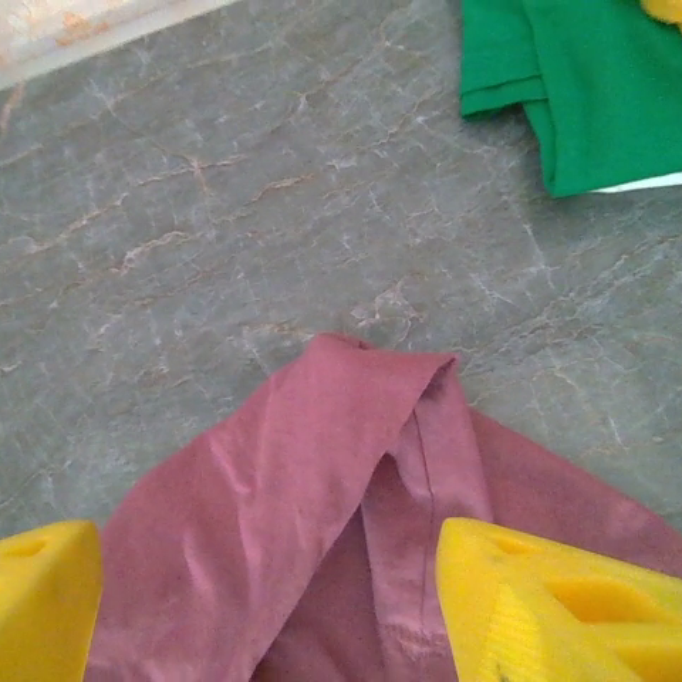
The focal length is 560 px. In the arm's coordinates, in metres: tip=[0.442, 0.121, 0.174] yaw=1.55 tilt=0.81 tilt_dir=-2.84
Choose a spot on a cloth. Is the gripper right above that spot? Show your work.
Cloth: at (270, 553)
Spot straight below the gripper: (381, 525)
Offset right in the image ≈ -0.049 m
Offset up in the image ≈ -0.012 m
Image right, in the arm's axes = (cos(yaw), sin(yaw)) = (cos(1.55), sin(1.55)) = (0.021, 1.000)
Image up, in the arm's axes = (-sin(yaw), cos(yaw)) = (-1.000, 0.021)
Move = offset right × image right + offset up × image up = -0.049 × (0.021, 1.000) + (-0.012) × (-1.000, 0.021) = (0.011, -0.049) m
Goal = tip + move = (0.442, 0.121) + (0.011, -0.049) = (0.453, 0.072) m
Distance to move = √(0.011² + (-0.049)²) = 0.050 m
Lined up (within 0.02 m)? 0.050 ≥ 0.02, so no
